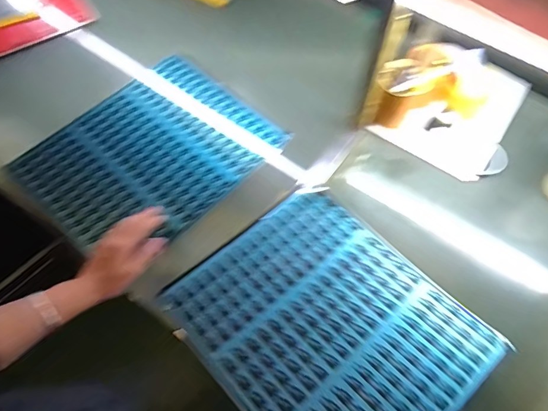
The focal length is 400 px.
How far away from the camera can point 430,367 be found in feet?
1.747

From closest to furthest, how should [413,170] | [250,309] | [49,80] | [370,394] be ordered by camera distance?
[370,394], [250,309], [413,170], [49,80]

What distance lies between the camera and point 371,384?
519 mm

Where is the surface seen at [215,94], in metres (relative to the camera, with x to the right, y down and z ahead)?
(-0.118, -0.226, 0.830)

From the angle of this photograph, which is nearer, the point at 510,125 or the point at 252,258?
the point at 252,258

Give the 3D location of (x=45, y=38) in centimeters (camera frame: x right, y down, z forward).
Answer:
(-52.2, -38.1, 94.7)

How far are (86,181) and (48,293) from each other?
266 mm

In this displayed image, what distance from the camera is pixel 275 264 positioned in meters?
0.644

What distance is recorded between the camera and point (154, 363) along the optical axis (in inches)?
31.93

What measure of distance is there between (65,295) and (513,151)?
79.9cm

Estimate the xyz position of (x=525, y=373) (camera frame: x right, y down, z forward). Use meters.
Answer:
(0.372, 0.250, 0.583)

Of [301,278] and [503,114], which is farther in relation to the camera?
[503,114]

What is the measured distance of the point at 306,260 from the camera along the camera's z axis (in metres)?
0.649

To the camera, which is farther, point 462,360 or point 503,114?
point 503,114

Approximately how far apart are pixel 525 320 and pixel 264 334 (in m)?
0.413

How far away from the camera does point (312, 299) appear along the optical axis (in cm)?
60.6

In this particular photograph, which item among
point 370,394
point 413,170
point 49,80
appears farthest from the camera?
point 49,80

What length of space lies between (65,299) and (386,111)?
616 millimetres

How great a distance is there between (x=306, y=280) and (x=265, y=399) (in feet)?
0.599

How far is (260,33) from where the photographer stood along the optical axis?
1022 millimetres

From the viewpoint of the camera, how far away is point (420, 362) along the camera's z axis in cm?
53.9

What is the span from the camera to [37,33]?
3.096ft

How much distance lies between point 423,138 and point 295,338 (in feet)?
1.566
